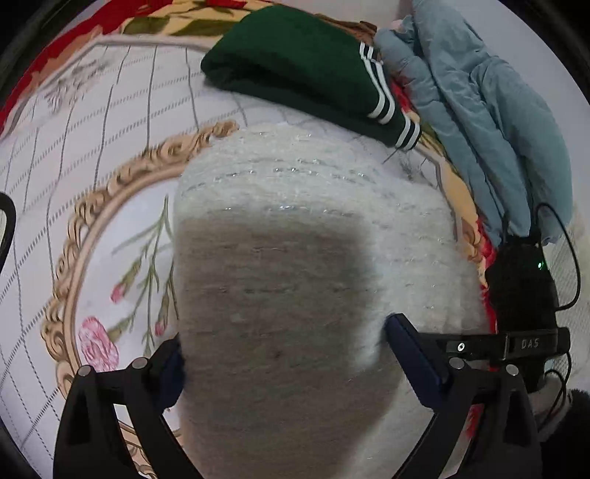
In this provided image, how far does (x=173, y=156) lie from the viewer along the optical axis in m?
0.17

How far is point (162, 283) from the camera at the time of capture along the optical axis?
0.474 feet

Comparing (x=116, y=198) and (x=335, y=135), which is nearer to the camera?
(x=116, y=198)

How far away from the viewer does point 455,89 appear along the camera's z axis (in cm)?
35.9

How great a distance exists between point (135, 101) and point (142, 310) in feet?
0.76

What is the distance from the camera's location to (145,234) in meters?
0.15

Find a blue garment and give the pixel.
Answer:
(479, 111)

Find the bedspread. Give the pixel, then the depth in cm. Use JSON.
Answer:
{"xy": [111, 155], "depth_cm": 14.8}

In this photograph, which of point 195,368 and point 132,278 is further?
point 132,278

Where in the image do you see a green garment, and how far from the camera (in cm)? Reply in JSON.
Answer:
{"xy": [306, 66], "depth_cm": 20.4}

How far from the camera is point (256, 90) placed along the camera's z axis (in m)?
0.23

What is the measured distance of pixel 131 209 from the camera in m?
0.15

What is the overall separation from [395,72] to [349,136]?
0.45 meters

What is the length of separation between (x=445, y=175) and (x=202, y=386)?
51.6 centimetres

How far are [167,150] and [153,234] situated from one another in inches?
3.38

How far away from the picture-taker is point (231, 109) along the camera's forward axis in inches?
8.50

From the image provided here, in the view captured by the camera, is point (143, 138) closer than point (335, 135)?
Yes

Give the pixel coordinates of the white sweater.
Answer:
(313, 258)

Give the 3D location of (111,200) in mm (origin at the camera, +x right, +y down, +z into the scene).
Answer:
(-152, -43, 141)

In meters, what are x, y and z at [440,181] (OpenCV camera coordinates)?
(0.286, -0.136, 0.359)

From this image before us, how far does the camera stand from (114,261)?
13.2 cm
